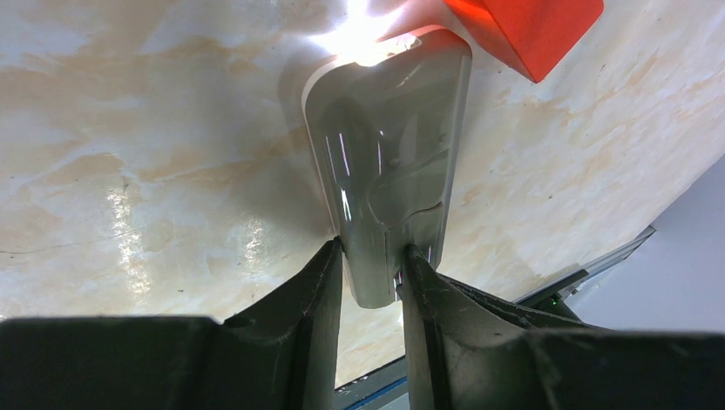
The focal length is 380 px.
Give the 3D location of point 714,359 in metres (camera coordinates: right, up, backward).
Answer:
(0.030, -0.013, -0.031)

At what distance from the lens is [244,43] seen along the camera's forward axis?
0.275 ft

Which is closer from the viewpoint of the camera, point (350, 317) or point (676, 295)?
point (350, 317)

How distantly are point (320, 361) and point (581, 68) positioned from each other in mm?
163

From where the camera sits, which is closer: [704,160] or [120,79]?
[120,79]

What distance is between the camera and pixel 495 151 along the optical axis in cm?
17.4

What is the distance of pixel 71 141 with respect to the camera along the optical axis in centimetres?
8.0

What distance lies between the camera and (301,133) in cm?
11.0

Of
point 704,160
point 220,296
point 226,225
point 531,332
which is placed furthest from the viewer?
point 704,160

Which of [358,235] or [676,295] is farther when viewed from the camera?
[676,295]

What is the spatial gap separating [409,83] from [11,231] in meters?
0.099

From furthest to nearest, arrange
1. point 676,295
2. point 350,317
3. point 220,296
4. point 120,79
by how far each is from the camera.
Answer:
point 676,295 > point 350,317 > point 220,296 > point 120,79

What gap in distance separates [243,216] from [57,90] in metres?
0.059

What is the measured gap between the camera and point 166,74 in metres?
0.080

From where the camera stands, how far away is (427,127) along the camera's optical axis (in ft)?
0.342

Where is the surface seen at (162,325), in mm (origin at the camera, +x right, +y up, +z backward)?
(-18, -11, -34)

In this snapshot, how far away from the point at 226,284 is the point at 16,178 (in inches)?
2.92

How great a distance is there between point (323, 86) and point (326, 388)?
0.075m

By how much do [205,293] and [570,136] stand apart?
0.652 feet

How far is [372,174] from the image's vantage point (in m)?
0.109

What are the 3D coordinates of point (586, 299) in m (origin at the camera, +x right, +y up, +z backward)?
(0.462, -0.194, -0.760)

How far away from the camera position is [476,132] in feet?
0.509

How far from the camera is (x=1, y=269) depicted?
3.64 inches
